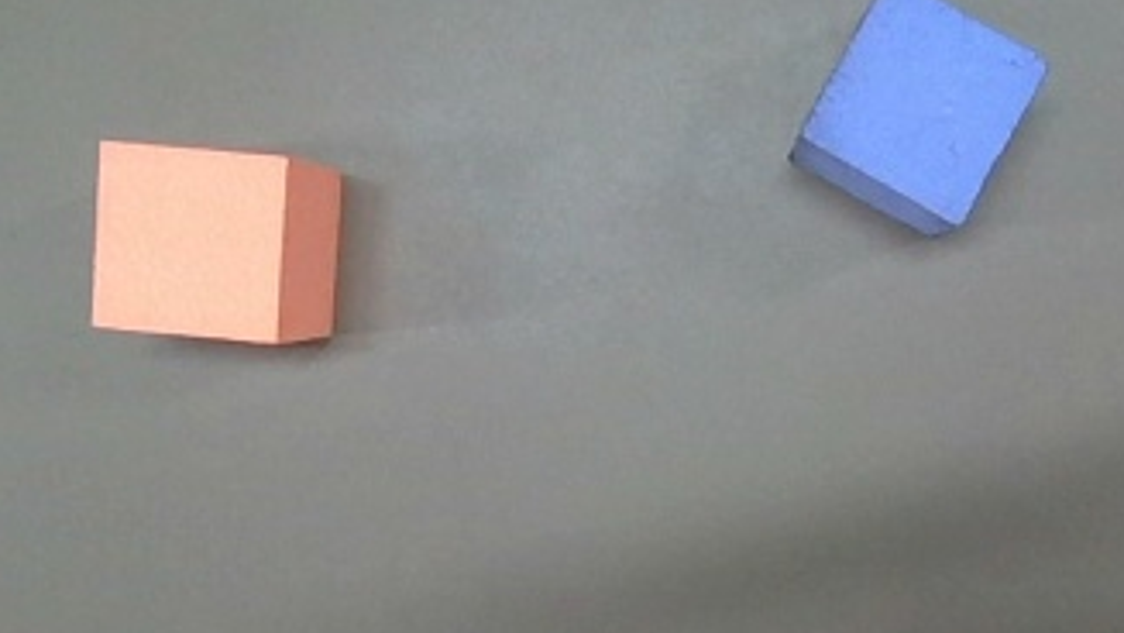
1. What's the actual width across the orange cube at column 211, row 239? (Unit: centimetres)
7.7
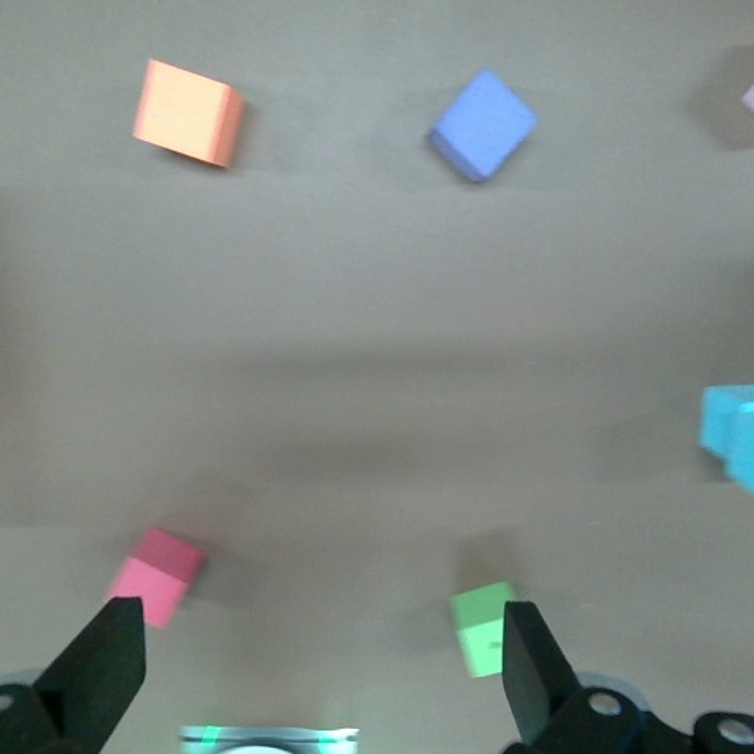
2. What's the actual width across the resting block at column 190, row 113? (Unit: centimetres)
7.8
